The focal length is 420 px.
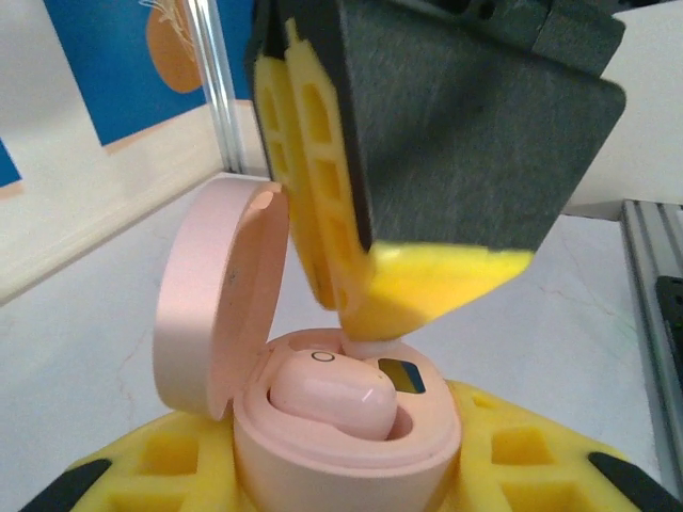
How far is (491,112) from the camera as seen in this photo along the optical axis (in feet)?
0.208

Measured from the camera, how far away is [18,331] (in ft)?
1.575

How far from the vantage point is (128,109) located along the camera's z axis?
0.666 metres

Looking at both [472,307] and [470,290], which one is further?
[472,307]

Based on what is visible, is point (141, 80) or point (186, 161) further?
point (186, 161)

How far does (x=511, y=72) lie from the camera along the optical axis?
2.45 inches

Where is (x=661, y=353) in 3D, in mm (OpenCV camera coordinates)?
(292, 90, 380)

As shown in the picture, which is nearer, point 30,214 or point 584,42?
point 584,42

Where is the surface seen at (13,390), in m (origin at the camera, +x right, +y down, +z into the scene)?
(-0.322, 0.133, 0.406)

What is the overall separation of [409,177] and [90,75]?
701mm

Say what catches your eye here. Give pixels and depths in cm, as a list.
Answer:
- small pale earbud (375,347): 9.3 cm
- pink charging case (352,448): 5.7 cm

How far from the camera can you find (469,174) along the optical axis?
66 mm

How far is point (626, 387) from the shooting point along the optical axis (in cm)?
36.0

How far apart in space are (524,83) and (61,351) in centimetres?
52.4

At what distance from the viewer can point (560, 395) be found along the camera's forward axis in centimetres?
35.9

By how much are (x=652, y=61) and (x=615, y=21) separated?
2.038 ft

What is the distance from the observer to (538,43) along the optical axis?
0.069 metres

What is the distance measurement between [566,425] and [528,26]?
35.4 centimetres
